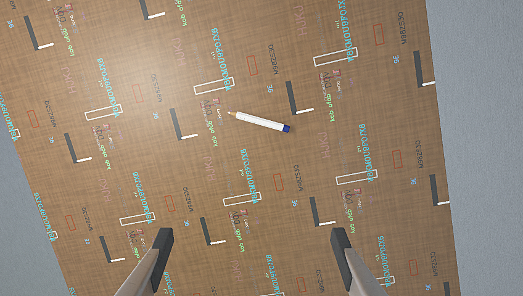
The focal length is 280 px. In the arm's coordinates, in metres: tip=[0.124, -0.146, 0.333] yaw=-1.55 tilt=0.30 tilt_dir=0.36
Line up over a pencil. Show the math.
Pencil: at (260, 121)
Where the gripper would land: (274, 134)
Error right in the picture ≈ -0.019 m
Error up in the picture ≈ 0.020 m
Picture right, in the arm's axes = (cos(yaw), sin(yaw)) = (cos(-1.55), sin(-1.55)) = (0.021, -1.000)
Picture up, in the arm's axes = (-sin(yaw), cos(yaw)) = (1.000, 0.021)
Move = error right × picture right + error up × picture up = -0.019 × (0.021, -1.000) + 0.020 × (1.000, 0.021) = (0.020, 0.019) m
New position = tip + move = (0.124, -0.146) + (0.020, 0.019) = (0.144, -0.127) m
Length of the move = √(0.020² + 0.019²) = 0.028 m
Lined up already (within 0.02 m)? 0.028 ≥ 0.02, so no
